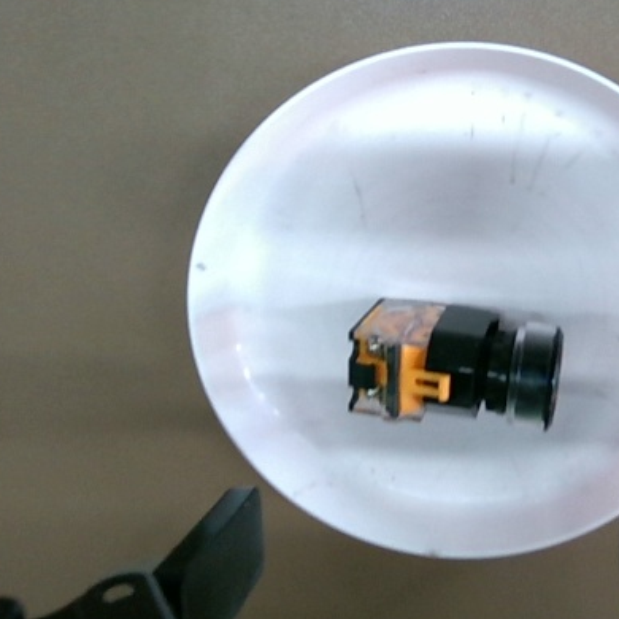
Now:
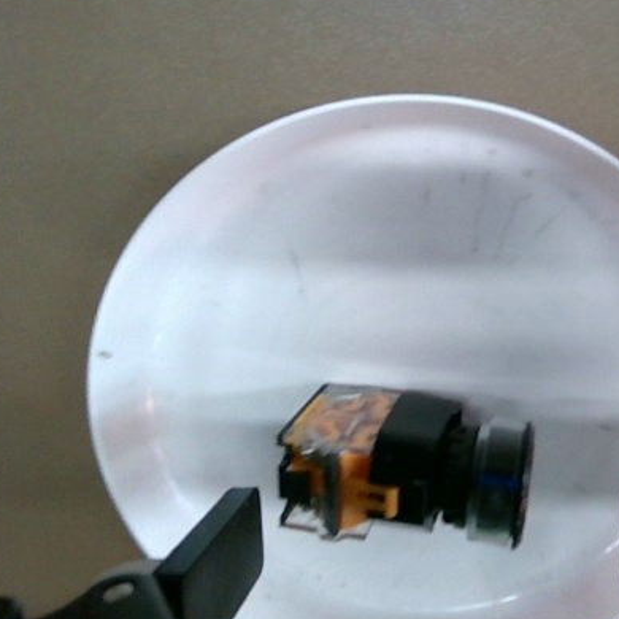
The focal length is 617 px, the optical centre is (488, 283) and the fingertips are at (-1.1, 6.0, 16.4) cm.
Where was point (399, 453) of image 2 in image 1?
[449, 347]
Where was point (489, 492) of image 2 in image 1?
[526, 382]
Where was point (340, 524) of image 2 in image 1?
[400, 408]
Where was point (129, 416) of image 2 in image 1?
[218, 323]
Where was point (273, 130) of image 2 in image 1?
[346, 74]
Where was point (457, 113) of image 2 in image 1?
[499, 59]
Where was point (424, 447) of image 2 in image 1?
[471, 343]
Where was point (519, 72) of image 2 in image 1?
[553, 25]
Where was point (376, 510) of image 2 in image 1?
[431, 395]
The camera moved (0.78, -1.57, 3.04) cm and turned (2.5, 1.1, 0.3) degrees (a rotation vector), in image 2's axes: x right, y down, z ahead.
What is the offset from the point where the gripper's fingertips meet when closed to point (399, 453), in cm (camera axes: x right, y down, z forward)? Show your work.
Match in image 1: (449, 347)
Lens distortion: small
With the camera's turn undone = (449, 347) rotated by (-2.5, -1.1, -0.3) degrees = (437, 375)
Parallax in y = 375 - 453 = -78 px
Pixels from centre = 375 - 283 = 92 px
Depth = (focal length · move down - pixels from centre · move ahead) / parallax = (617 · (-1.57) - 92 · 3.04) / (-78) = (-968.69 - 279.68) / (-78) = -1248.37 / (-78) = 16.0 cm
Right of the camera = (x - centre x) · depth / focal length = (399 - 488) · 16.0 / 617 = -2.3 cm
Down from the camera = (y - centre y) · depth / focal length = (453 - 283) · 16.0 / 617 = 4.4 cm
Offset = (right, down, depth) - fingertips = (-2.3, 4.4, 16.0) - (-1.1, 6.0, 16.4) = (-1.2, -1.6, -0.4) cm
Would closing now pinch that exact spot? maybe
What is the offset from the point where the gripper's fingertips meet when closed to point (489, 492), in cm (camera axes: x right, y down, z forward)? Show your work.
Match in image 1: (526, 382)
Lens distortion: small
With the camera's turn undone = (526, 382) rotated by (-2.5, -1.1, -0.3) degrees = (515, 410)
Parallax in y = 410 - 492 = -82 px
Pixels from centre = 410 - 283 = 127 px
Depth = (focal length · move down - pixels from centre · move ahead) / parallax = (617 · (-1.57) - 127 · 3.04) / (-82) = (-968.69 - 386.08) / (-82) = -1354.77 / (-82) = 16.5 cm
Right of the camera = (x - centre x) · depth / focal length = (489 - 488) · 16.5 / 617 = 0.0 cm
Down from the camera = (y - centre y) · depth / focal length = (492 - 283) · 16.5 / 617 = 5.6 cm
Offset = (right, down, depth) - fingertips = (0.0, 5.6, 16.5) - (-1.1, 6.0, 16.4) = (1.1, -0.4, 0.1) cm
Would closing now pinch that exact spot? yes
